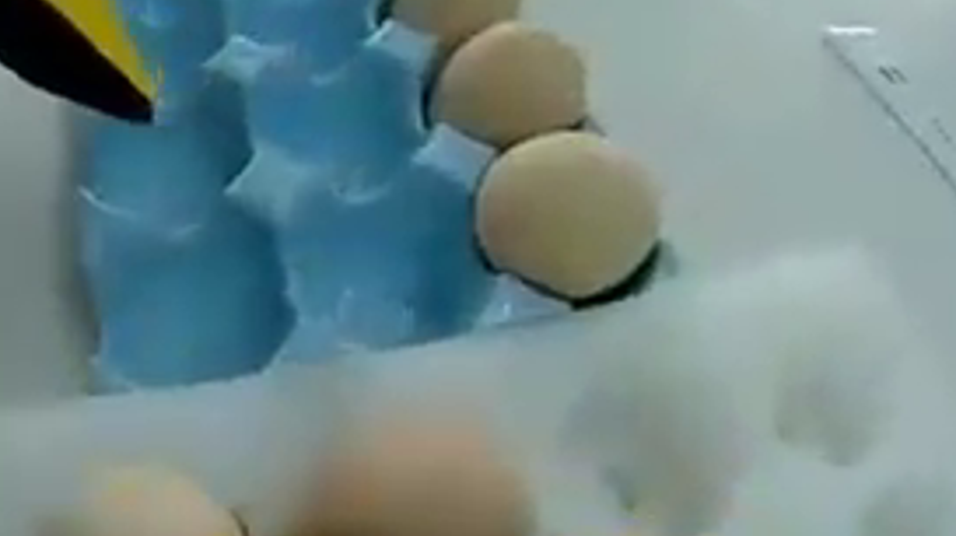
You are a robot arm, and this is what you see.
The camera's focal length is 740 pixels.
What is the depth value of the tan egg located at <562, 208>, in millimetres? 166 millimetres from the camera.
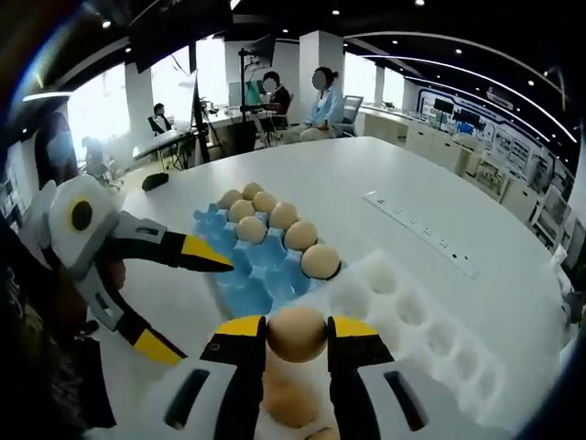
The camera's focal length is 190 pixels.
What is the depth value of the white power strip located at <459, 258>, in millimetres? 260 millimetres from the camera.
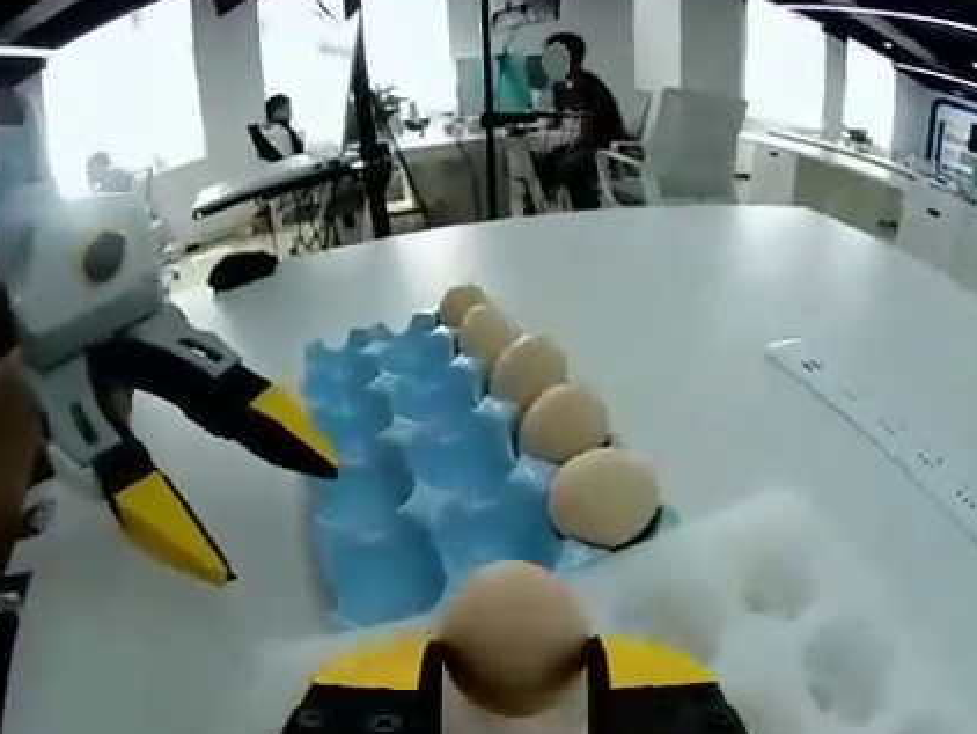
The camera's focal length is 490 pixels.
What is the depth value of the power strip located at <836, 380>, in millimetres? 325 millimetres from the camera.
